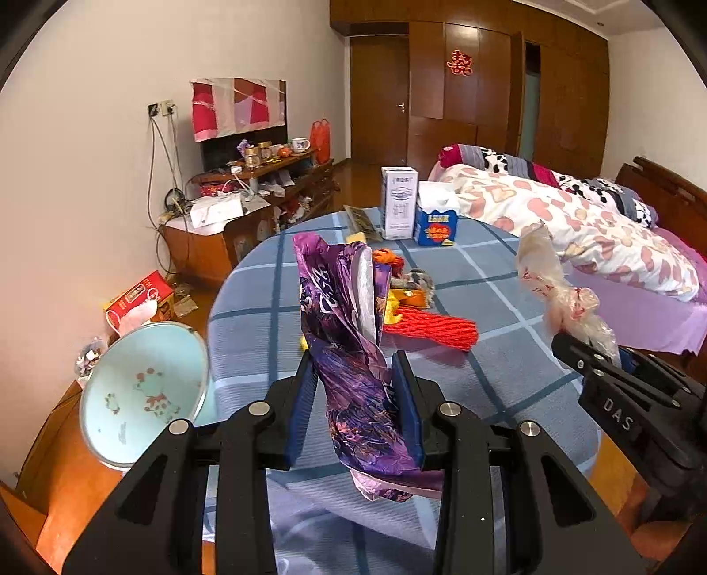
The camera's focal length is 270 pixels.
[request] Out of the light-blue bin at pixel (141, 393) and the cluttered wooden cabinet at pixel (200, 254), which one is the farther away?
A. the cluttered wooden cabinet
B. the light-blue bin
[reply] A
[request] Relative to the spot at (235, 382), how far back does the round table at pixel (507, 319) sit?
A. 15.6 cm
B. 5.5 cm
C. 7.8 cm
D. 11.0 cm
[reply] C
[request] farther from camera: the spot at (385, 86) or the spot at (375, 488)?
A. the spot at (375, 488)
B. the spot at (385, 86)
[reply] B
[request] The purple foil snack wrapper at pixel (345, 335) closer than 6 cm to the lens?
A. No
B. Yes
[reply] A
